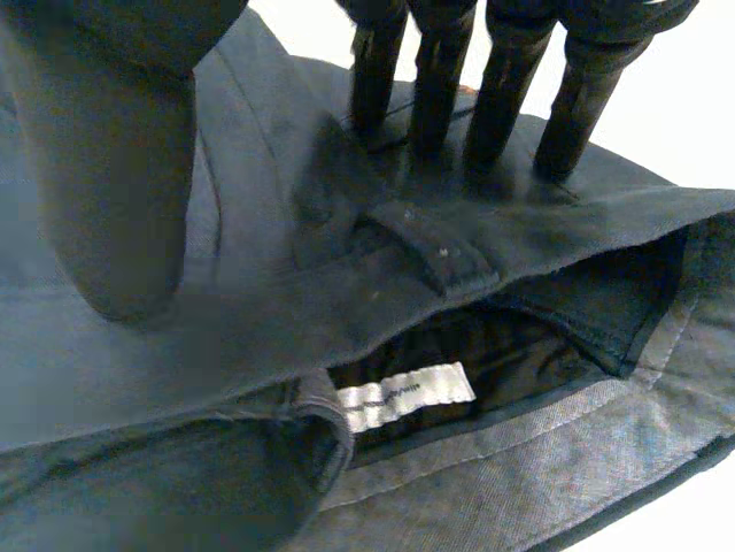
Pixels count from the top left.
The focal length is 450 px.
Operator: How far away does the point at (686, 59) sit from the point where this was shot in meters?
Robot: 0.550
Operator: i need the depth for the point at (690, 32)
I need it in meters.
Robot: 0.537
Operator: How far are the point at (690, 32) and the point at (678, 38) from each other in meters?
Robot: 0.014
Operator: Let me know the depth of the point at (678, 38). I need it in meters.
Robot: 0.540
